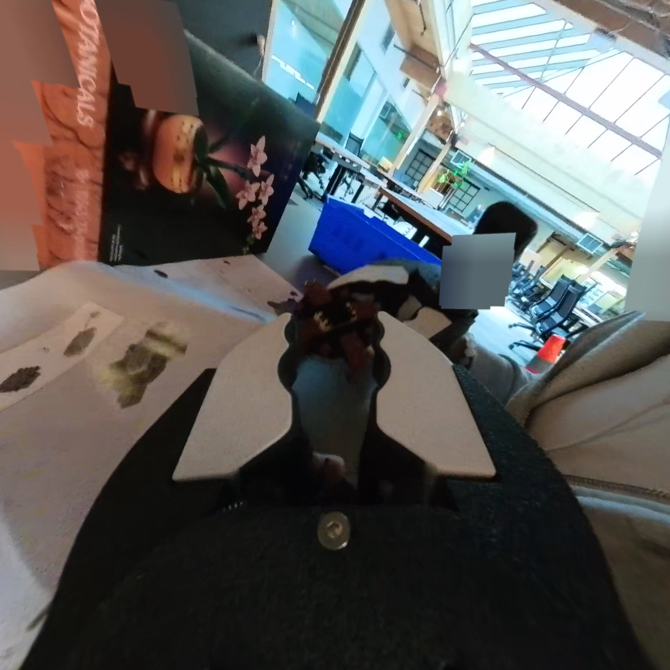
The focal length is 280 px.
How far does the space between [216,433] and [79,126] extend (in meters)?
0.23

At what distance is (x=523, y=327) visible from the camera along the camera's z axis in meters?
4.00

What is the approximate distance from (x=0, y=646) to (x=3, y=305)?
184mm

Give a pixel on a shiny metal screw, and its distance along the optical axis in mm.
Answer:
(333, 533), 53 mm

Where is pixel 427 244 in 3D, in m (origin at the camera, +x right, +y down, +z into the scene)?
(0.713, -0.695, 2.157)

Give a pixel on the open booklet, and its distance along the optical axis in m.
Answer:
(109, 326), 0.210 m

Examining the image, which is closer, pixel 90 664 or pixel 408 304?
pixel 90 664

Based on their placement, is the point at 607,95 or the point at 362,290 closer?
the point at 362,290

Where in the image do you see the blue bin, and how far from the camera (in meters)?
(362, 239), 0.480 meters

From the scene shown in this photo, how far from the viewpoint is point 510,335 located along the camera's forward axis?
369.3cm

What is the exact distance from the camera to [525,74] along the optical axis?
14.641 ft

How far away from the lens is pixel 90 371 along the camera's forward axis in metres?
0.18

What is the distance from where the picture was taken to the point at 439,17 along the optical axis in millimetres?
4098

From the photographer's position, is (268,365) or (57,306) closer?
(268,365)

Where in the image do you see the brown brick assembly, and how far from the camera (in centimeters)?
[337, 326], 20.2 centimeters

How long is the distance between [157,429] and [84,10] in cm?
22.5

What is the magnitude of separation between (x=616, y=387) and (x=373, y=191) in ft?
17.13

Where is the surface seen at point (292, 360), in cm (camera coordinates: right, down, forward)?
(-1.6, 1.0, 10.8)

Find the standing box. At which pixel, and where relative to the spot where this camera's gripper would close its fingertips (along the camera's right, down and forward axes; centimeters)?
(203, 181), offset (-12.6, -13.8, 12.5)

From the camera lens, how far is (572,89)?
4.32 meters

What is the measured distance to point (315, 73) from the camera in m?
4.16

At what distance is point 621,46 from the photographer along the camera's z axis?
107.12 inches
